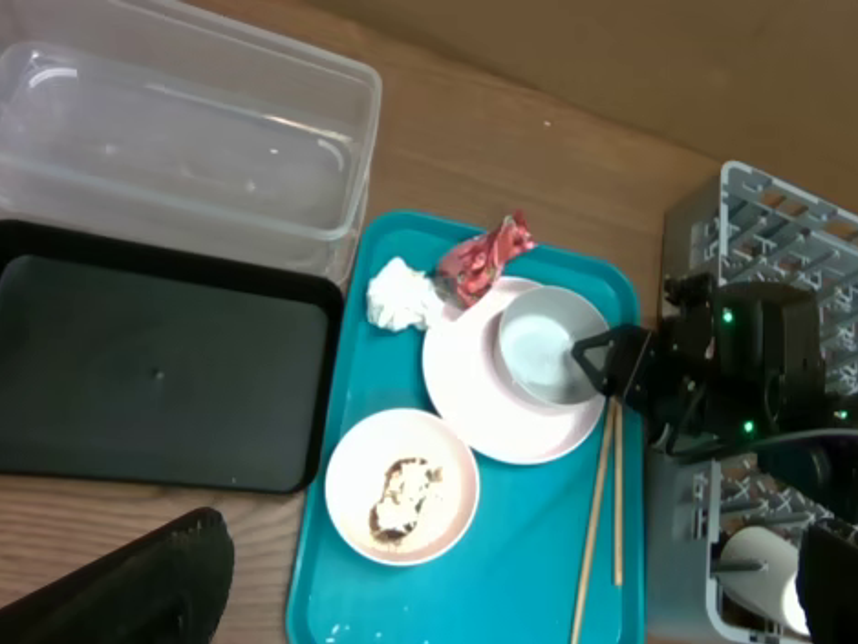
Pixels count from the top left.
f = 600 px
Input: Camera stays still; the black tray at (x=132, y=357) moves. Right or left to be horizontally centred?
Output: right
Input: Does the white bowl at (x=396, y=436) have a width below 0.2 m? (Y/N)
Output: Y
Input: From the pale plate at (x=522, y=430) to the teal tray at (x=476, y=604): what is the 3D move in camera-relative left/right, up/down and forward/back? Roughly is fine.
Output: left: 0.04 m / down: 0.13 m / back: 0.07 m
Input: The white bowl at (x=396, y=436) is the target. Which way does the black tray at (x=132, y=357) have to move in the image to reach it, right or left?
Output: right
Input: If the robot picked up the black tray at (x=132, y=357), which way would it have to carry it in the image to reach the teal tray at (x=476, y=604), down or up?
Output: down
